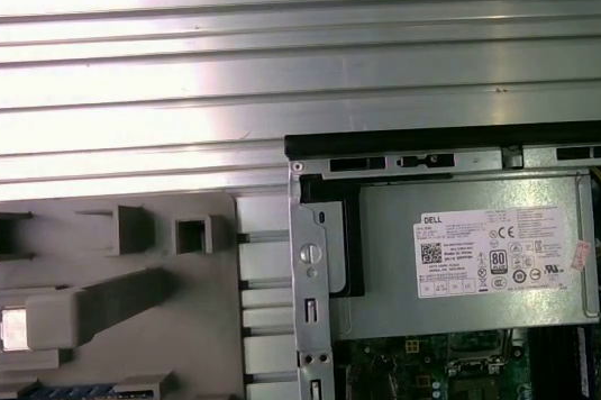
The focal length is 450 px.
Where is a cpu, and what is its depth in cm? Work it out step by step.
Position in the image: (17, 328)
Edge pixels: (11, 307), (15, 351)
Apparent size = √((15 − 11)² + (351 − 307)²) = 44 px
Physical size ≈ 3.5 cm
Depth = focal length × physical size ÷ apparent size = 450 × 3.5 ÷ 44 = 35.8 cm
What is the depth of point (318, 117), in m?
0.387
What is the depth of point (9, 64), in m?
0.385
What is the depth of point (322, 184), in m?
0.215
